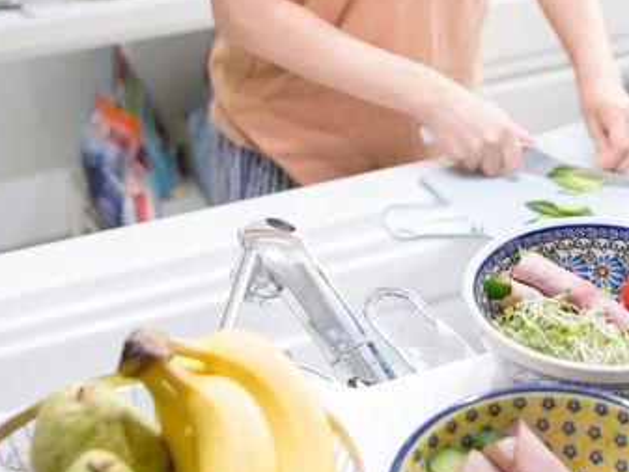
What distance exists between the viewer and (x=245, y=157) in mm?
2003

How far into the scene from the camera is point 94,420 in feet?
3.17

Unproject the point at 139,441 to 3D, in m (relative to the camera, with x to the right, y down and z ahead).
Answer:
(-0.11, 0.13, 0.98)

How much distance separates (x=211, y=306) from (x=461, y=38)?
24.1 inches

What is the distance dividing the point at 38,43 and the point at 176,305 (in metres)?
1.44

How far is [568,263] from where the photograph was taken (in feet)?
4.29

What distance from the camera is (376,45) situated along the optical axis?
1890 millimetres

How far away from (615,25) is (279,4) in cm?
192

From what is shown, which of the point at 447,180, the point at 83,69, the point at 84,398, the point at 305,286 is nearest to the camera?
the point at 84,398

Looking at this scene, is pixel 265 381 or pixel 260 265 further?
pixel 260 265

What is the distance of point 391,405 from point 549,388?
170 mm

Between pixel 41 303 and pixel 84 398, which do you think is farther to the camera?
pixel 41 303

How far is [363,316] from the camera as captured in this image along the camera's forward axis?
1425 millimetres

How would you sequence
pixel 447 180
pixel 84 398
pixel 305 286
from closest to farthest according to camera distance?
pixel 84 398
pixel 305 286
pixel 447 180

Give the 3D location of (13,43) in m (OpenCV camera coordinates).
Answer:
(-0.54, -0.35, 2.86)

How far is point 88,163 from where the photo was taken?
3.25 m

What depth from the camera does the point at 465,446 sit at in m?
1.07

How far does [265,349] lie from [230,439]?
10 cm

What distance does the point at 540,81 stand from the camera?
351 centimetres

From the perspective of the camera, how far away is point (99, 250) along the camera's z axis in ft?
5.40

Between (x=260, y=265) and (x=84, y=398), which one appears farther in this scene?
(x=260, y=265)

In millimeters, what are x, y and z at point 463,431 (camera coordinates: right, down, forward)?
(103, 135, 1068)

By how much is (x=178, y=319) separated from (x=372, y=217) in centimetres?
27
